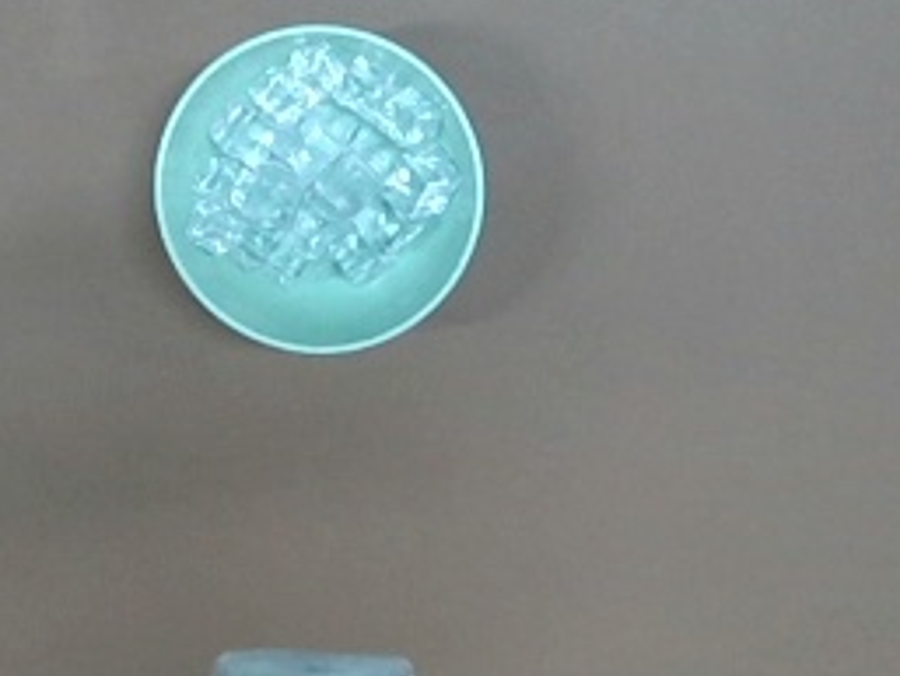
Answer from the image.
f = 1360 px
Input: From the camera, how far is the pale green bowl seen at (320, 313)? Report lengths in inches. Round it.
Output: Around 23 in.
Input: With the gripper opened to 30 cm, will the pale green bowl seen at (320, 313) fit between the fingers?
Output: Yes
